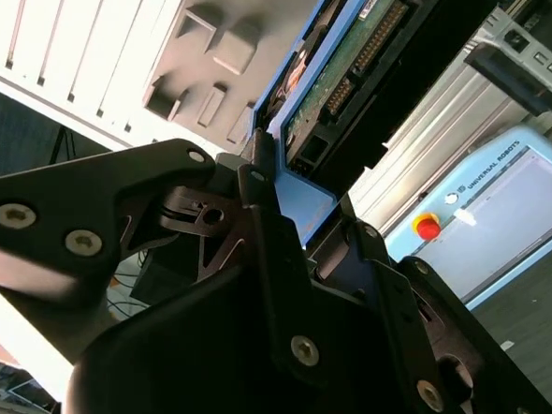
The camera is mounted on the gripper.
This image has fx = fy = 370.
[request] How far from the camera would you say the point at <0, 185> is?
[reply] Approximately 0.070 meters.
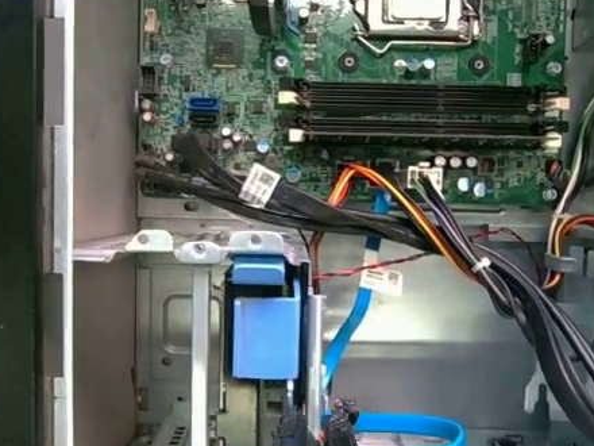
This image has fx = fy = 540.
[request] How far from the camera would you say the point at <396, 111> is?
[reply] Approximately 0.303 meters.
